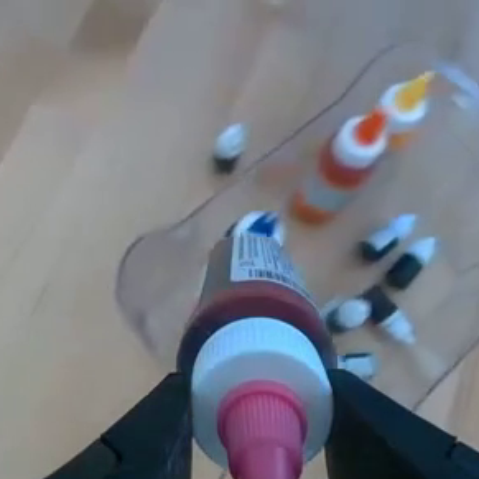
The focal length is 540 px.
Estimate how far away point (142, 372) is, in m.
0.37
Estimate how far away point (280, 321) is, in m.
0.10
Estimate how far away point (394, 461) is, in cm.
6.9
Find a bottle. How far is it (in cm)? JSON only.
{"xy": [354, 148], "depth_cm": 33.0}
